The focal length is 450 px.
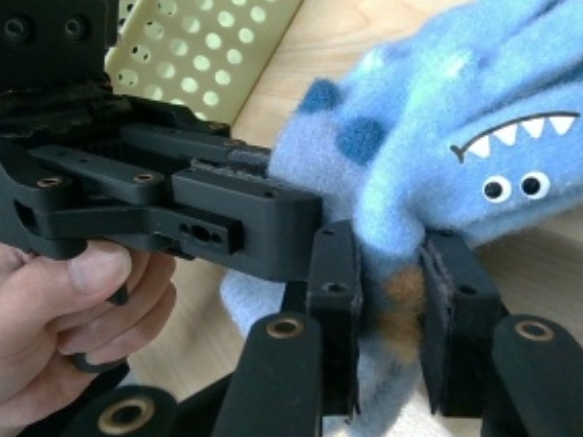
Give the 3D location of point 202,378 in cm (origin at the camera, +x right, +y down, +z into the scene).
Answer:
(-4.4, 8.0, 22.7)

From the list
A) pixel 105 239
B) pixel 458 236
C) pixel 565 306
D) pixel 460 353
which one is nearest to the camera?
pixel 460 353

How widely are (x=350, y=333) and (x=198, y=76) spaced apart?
9.42 inches

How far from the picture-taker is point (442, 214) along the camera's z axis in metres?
0.089

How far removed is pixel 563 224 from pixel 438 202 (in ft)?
0.185

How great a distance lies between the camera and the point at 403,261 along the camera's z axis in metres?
0.088

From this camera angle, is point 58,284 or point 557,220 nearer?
point 557,220

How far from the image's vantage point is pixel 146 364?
11.03 inches

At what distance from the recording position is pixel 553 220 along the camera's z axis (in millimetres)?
122

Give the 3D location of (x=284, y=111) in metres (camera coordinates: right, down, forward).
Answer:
(-0.003, -0.061, 0.259)

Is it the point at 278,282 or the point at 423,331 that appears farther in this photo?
the point at 278,282

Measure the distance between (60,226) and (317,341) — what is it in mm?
90

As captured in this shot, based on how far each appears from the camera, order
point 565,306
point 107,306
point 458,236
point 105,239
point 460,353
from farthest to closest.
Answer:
point 107,306
point 105,239
point 565,306
point 458,236
point 460,353

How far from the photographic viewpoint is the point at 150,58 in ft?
0.846

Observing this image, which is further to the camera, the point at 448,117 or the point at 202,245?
the point at 202,245

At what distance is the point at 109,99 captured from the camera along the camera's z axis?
0.572ft

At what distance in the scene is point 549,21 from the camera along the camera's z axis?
0.084m

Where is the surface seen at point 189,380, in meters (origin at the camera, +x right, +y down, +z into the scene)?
(-0.052, 0.084, 0.236)

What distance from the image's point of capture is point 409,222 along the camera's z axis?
0.088 m

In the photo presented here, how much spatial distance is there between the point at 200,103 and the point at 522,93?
8.93 inches

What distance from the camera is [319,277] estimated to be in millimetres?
76

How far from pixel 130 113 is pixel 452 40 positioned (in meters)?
0.122
